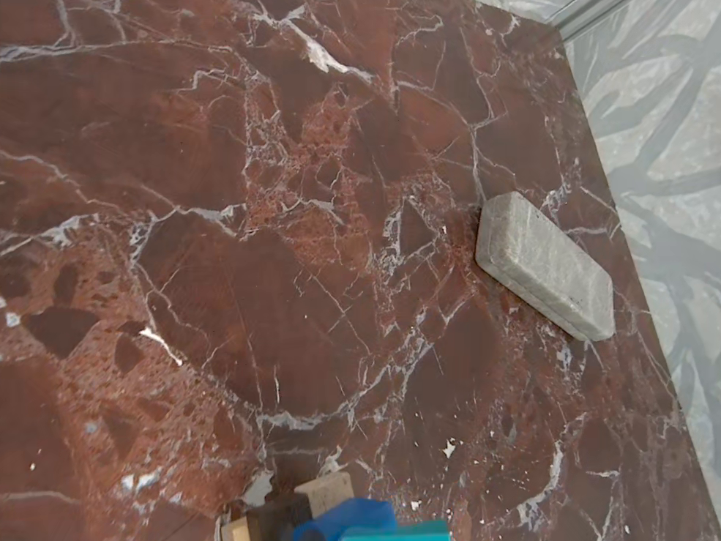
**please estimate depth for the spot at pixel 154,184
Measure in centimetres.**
The camera sees the spot at pixel 154,184 at a depth of 27.0 cm.

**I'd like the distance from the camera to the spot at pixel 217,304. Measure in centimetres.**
The distance from the camera to the spot at pixel 217,304 is 27.8 cm.

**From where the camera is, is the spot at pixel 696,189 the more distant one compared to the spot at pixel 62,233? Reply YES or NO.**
YES

